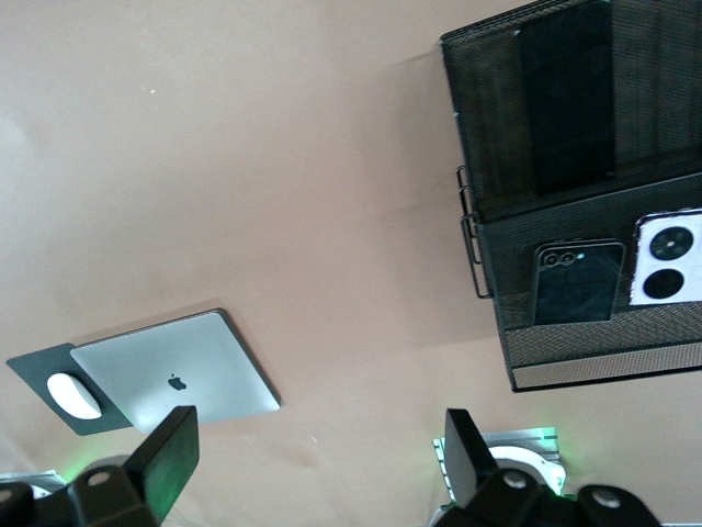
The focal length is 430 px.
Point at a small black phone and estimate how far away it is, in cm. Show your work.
Position in the image: (577, 282)
Opposite edges: (533, 284), (617, 279)
Size in the image = sqrt((617 - 533)**2 + (284 - 279)**2) = 84 px
Real size ~ 7.1 cm
Distance from the camera = focal length * real size / size in the image = 430 * 7.1 / 84 = 36.3 cm
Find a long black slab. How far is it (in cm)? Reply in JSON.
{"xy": [565, 97], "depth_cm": 37.8}
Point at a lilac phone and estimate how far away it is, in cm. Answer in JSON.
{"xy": [667, 256], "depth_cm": 35.2}
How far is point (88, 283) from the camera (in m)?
0.63
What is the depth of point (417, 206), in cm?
50.9
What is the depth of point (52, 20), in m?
0.46
